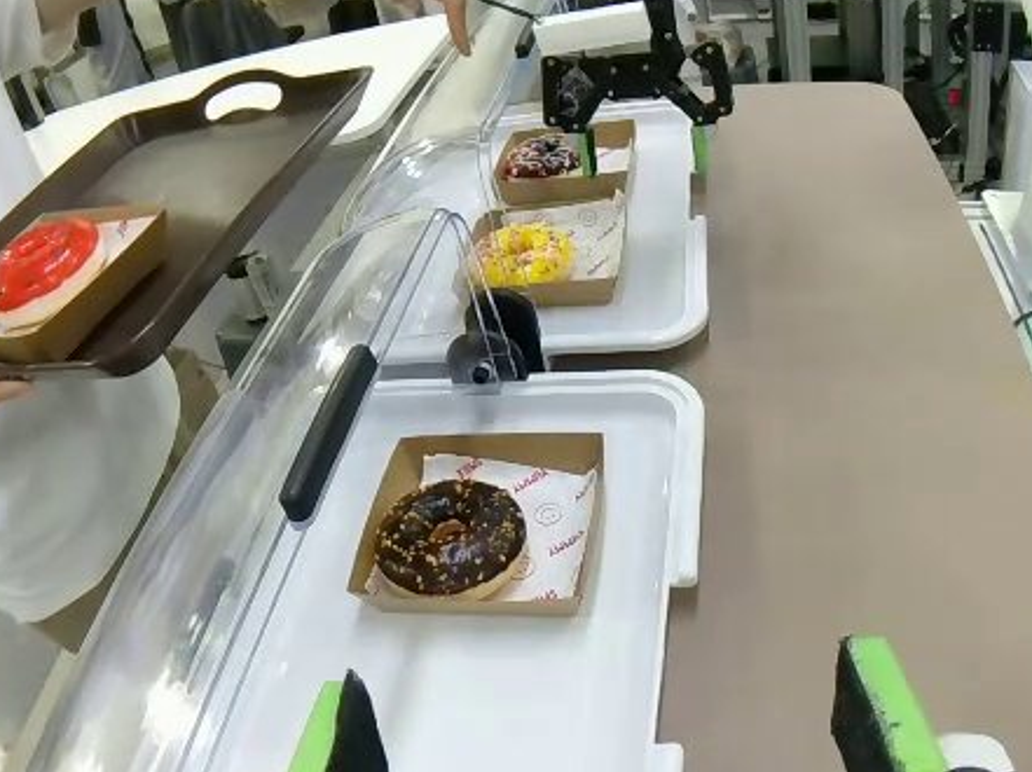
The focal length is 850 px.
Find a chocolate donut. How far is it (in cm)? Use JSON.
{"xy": [450, 541], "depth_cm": 50.6}
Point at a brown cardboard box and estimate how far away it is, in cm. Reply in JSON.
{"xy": [555, 452], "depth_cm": 55.7}
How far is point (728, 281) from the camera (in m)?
0.70
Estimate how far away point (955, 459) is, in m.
0.52
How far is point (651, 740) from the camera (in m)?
0.40
